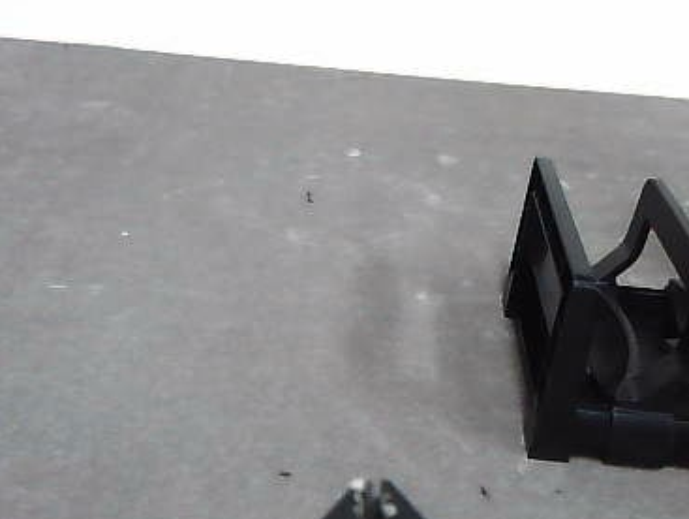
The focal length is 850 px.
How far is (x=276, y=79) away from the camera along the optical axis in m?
0.709

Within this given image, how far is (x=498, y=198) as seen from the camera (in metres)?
0.538

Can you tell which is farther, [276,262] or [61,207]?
[61,207]

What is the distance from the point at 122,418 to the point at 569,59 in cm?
56.7

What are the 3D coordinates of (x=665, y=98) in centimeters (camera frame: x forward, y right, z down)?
(75.8, 28.2, -14.0)

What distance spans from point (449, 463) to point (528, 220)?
0.129 meters

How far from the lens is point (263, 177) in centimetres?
53.5

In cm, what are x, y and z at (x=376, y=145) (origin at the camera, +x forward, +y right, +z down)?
(59.8, 2.2, -7.8)

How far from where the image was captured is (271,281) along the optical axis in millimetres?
423

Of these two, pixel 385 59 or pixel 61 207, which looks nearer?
pixel 61 207

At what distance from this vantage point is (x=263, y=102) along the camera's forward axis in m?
0.658

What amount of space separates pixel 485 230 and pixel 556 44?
32.1 cm

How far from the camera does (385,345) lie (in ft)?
1.253

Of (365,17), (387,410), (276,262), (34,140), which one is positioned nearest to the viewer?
(387,410)

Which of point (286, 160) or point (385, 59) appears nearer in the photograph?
point (286, 160)

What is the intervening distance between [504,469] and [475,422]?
0.029 metres

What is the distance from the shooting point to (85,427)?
316 mm

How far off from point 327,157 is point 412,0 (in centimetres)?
23.0

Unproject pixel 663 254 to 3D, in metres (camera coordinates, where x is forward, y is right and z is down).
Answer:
(0.487, 0.183, -0.003)

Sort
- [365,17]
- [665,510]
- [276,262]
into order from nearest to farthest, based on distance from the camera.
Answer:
[665,510], [276,262], [365,17]

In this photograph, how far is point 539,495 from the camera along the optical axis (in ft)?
0.995

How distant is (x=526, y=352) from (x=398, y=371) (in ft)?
0.188

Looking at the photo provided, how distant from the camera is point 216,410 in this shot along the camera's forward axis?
0.332m
